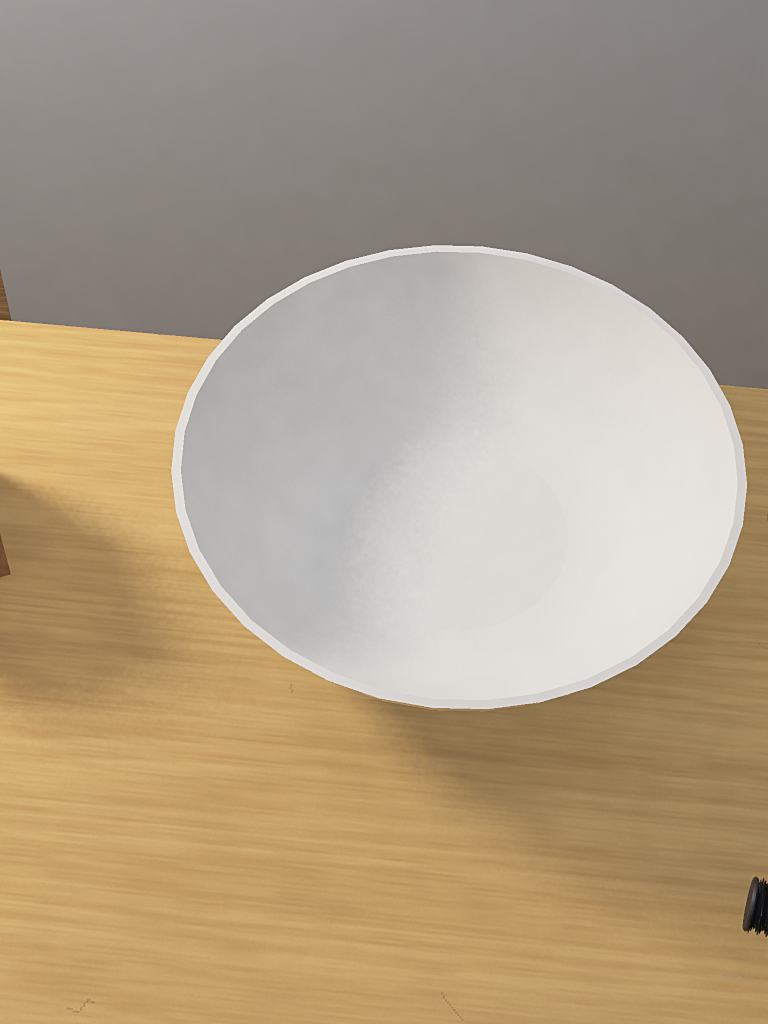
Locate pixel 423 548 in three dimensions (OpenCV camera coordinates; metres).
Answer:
(0.013, 0.012, 0.653)

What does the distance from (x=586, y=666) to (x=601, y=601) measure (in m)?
0.039

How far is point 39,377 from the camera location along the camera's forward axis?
69.9 centimetres

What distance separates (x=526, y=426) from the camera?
68.1cm

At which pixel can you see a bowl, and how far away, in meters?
(459,477), 0.671 meters

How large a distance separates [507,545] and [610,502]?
0.039m

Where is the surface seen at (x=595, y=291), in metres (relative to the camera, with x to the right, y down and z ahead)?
(0.073, -0.076, 0.667)

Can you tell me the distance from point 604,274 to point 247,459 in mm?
571

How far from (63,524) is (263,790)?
124 millimetres

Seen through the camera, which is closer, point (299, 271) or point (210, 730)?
point (210, 730)

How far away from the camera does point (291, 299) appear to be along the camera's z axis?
0.662 m

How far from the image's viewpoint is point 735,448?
2.054 ft

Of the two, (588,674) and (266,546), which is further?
(266,546)

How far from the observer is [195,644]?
2.084ft

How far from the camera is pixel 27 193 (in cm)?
117.3

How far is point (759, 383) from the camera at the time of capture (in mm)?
1247

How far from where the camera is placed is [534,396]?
68.2 cm

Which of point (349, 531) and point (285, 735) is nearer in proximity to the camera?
point (285, 735)
